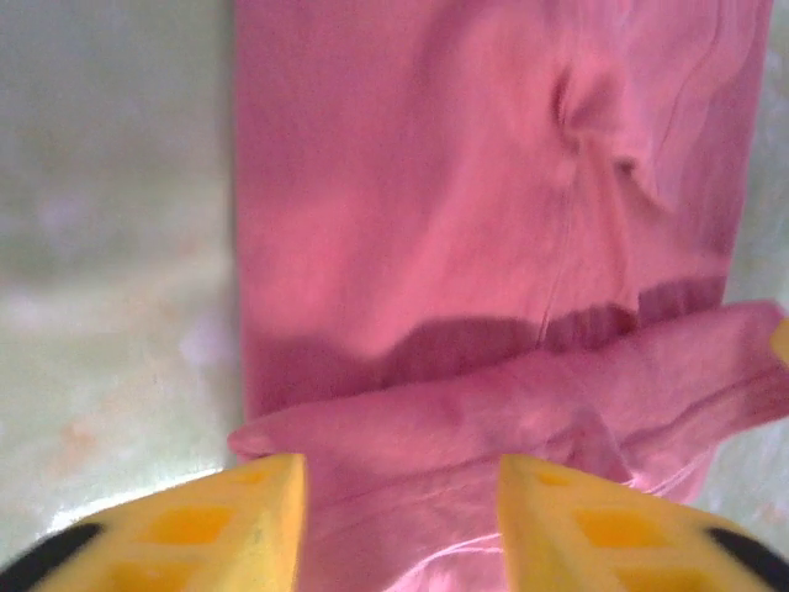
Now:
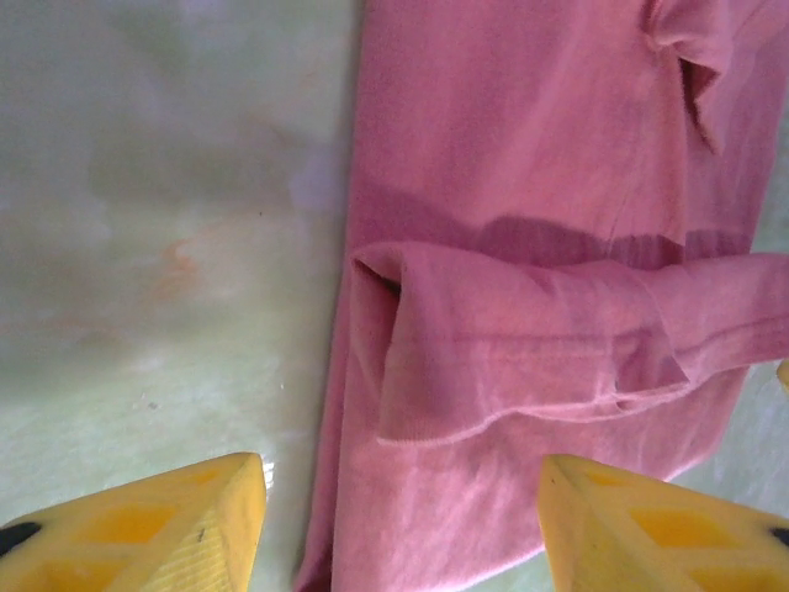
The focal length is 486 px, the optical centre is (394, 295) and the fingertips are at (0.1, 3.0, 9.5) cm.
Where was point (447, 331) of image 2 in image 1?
[335, 494]
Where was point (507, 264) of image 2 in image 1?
[402, 401]
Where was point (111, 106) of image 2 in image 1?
out of view
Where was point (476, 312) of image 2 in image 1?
[368, 463]
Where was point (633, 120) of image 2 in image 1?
[555, 211]
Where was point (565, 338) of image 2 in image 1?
[480, 461]
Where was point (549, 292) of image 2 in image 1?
[453, 420]
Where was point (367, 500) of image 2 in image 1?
out of view
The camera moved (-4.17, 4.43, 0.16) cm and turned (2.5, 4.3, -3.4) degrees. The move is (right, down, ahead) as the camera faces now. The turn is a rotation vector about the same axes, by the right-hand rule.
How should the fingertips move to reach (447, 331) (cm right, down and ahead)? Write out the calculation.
In image 1: (335, 494)
Lens distortion: small
With the camera's turn undone = (335, 494) rotated by (-2.5, -4.3, 3.4) degrees = (283, 517)
Parallax in y = 517 - 331 = 186 px
Pixels from centre = 517 - 295 = 222 px
Depth = (focal length * move down - pixels from centre * move ahead) / parallax = (486 * 4.43 - 222 * 0.16) / 186 = (2152.98 - 35.52) / 186 = 2117.46 / 186 = 11.4 cm
Right of the camera = (x - centre x) * depth / focal length = (447 - 394) * 11.4 / 486 = 1.2 cm
Down from the camera = (y - centre y) * depth / focal length = (331 - 295) * 11.4 / 486 = 0.8 cm
From the fingertips = (right, down, depth) - fingertips = (1.2, 0.8, 11.4) - (0.1, 3.0, 9.5) = (1.1, -2.2, 1.9) cm
Between the fingers? no
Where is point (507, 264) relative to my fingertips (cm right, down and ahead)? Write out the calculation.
In image 1: (402, 401)
Lens distortion: small
With the camera's turn undone = (402, 401) rotated by (-2.5, -4.3, 3.4) degrees = (358, 423)
Parallax in y = 423 - 264 = 159 px
Pixels from centre = 423 - 295 = 128 px
Depth = (focal length * move down - pixels from centre * move ahead) / parallax = (486 * 4.43 - 128 * 0.16) / 159 = (2152.98 - 20.48) / 159 = 2132.5 / 159 = 13.4 cm
Right of the camera = (x - centre x) * depth / focal length = (507 - 394) * 13.4 / 486 = 3.1 cm
Down from the camera = (y - centre y) * depth / focal length = (264 - 295) * 13.4 / 486 = -0.9 cm
From the fingertips = (right, down, depth) - fingertips = (3.1, -0.9, 13.4) - (0.1, 3.0, 9.5) = (3.0, -3.9, 3.9) cm
Between the fingers? no
